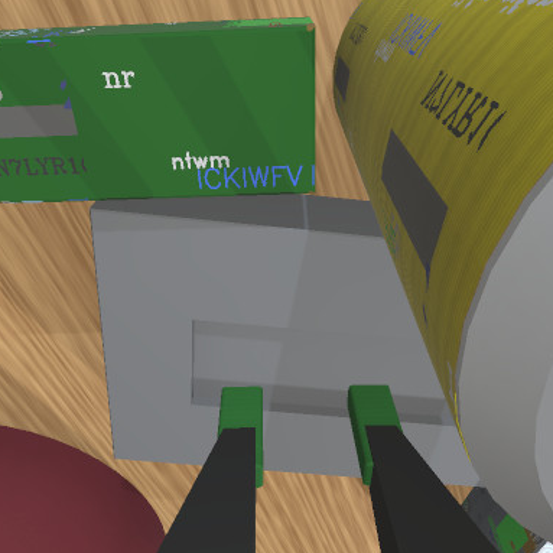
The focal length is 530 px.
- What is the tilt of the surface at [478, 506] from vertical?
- 0 deg
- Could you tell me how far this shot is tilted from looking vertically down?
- 28 deg
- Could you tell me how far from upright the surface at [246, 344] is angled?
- 90 deg
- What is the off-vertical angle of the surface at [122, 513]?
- 14 deg
